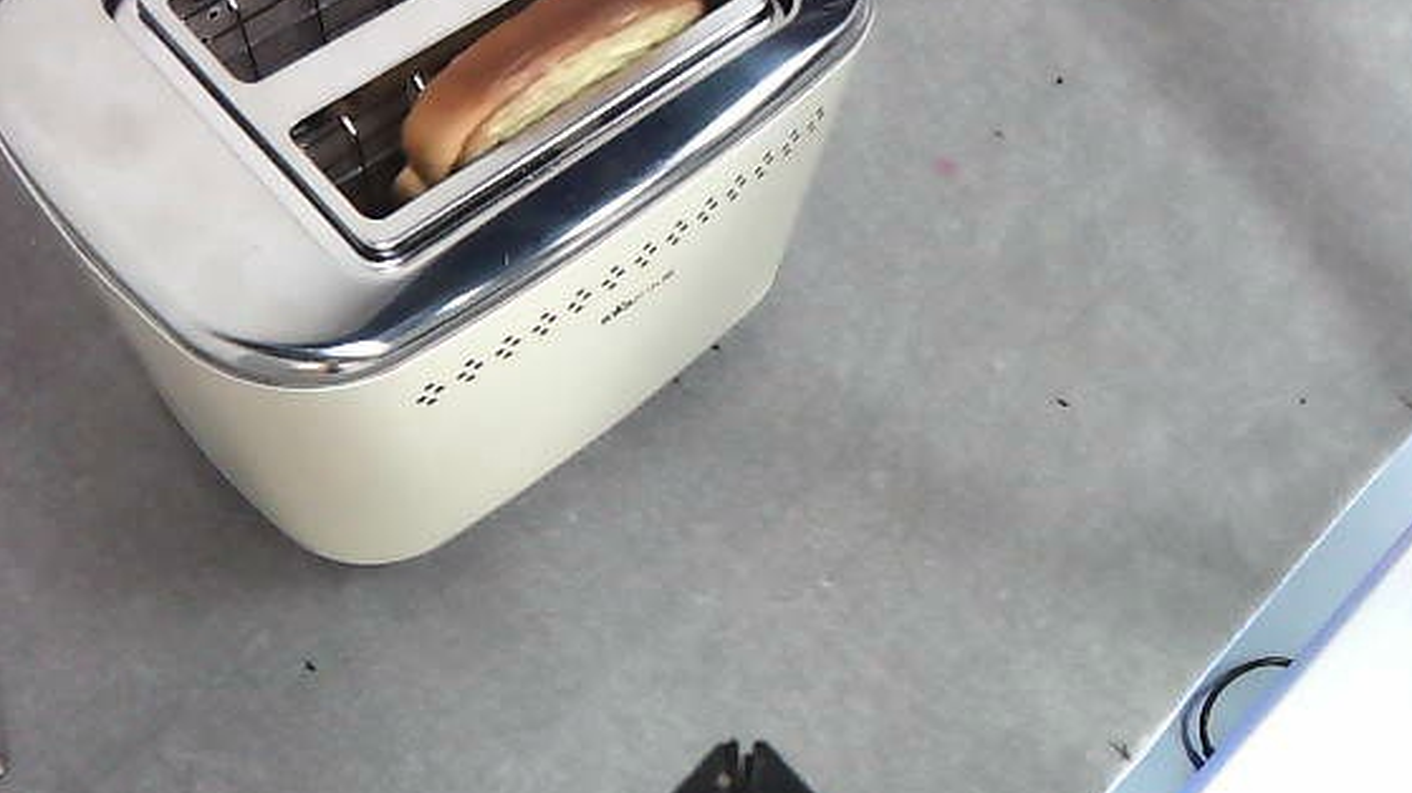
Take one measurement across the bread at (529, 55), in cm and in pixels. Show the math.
Real size ≈ 2.9 cm
Endpoints: (508, 20), (560, 107)
Size in the image = √((560 - 508)² + (107 - 20)²) = 101 px
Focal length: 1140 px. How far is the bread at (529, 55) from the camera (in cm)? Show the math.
Distance = focal length · real size / size in the image = 1140 · 2.9 / 101 = 32.7 cm
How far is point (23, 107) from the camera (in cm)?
29.6
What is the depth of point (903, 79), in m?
0.580
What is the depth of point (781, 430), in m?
0.506
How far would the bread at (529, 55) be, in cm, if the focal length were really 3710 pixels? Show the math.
Distance = focal length · real size / size in the image = 3710 · 2.9 / 101 = 106.5 cm
